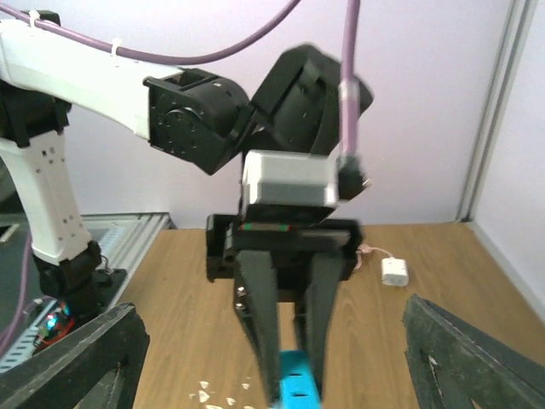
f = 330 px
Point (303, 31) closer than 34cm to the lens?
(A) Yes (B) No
B
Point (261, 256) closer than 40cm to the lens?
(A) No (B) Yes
B
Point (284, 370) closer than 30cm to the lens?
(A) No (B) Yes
B
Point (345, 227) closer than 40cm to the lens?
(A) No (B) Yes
B
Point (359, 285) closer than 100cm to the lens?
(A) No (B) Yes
B
